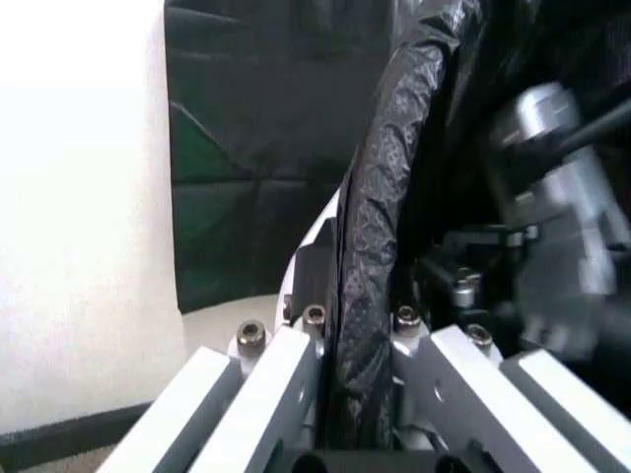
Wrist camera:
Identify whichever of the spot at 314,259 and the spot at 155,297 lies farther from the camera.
the spot at 155,297
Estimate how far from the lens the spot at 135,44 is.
approx. 283 mm
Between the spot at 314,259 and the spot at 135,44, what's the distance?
approx. 269 mm
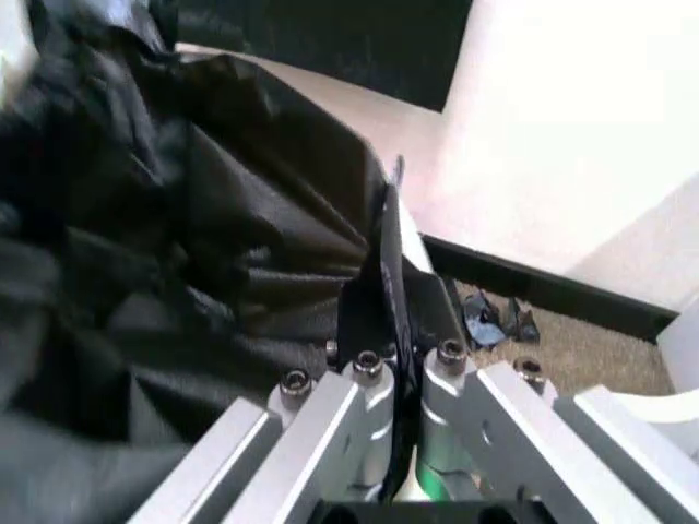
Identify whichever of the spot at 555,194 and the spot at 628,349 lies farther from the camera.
the spot at 628,349
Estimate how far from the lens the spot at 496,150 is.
approx. 410 mm
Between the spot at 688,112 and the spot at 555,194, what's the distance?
approx. 127 mm
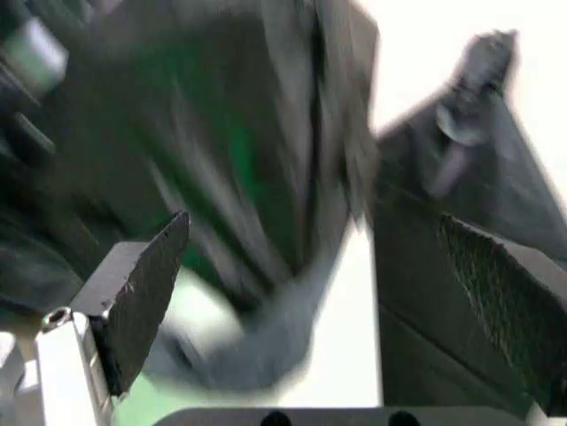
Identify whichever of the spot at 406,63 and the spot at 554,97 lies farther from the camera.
the spot at 406,63
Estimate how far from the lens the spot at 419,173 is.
approx. 381 mm
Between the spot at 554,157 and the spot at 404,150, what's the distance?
approx. 158 mm
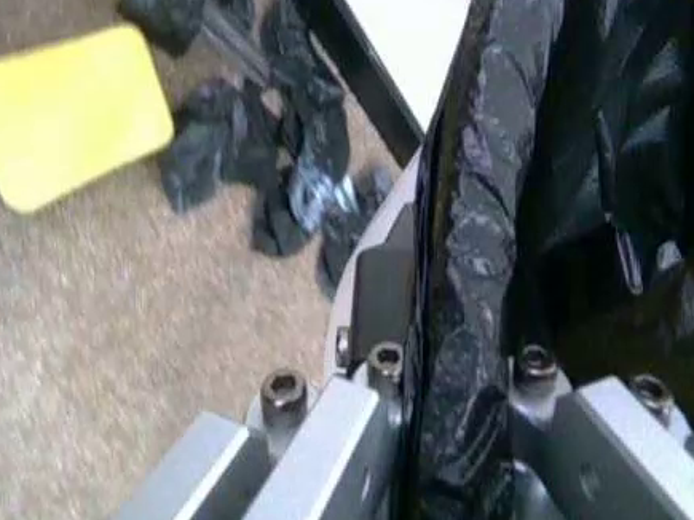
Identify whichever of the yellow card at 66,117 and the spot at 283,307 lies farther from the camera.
the spot at 283,307
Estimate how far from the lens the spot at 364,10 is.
approx. 461 mm
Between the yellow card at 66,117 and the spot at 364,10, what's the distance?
approx. 251 mm
